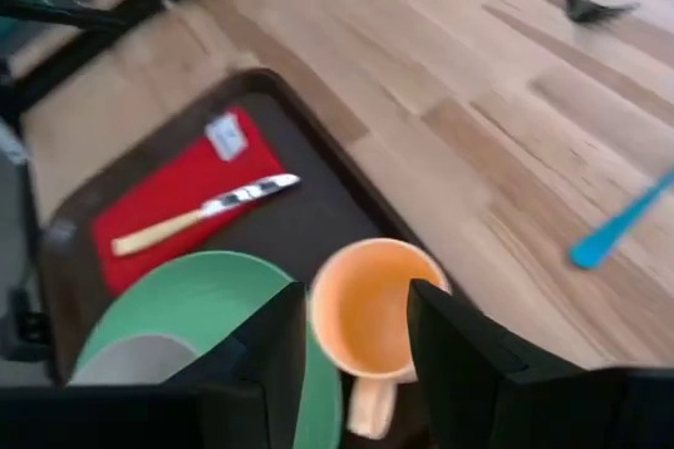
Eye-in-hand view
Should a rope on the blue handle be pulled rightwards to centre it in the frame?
no
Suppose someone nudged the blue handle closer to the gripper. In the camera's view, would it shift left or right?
left
